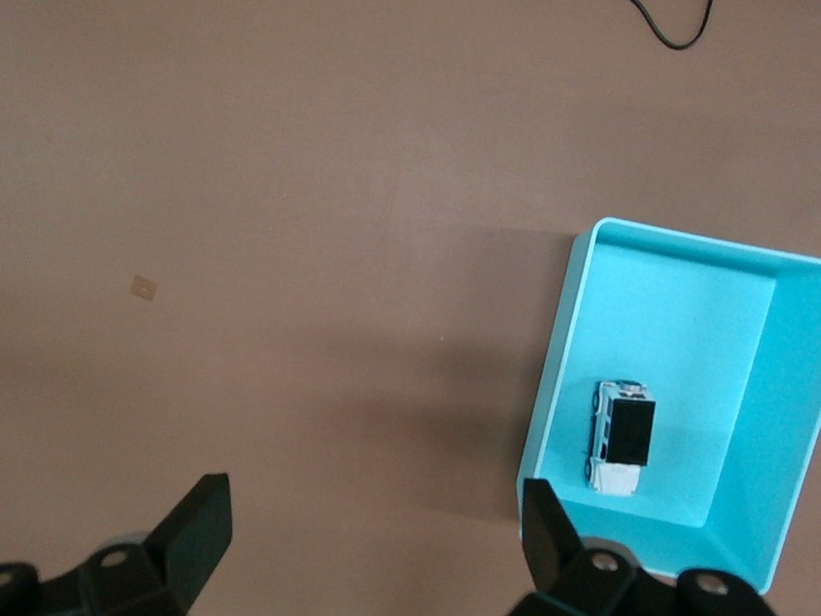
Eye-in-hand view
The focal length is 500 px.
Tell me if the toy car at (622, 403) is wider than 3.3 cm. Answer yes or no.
Yes
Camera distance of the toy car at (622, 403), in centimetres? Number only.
50.7
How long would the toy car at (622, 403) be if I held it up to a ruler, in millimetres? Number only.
127
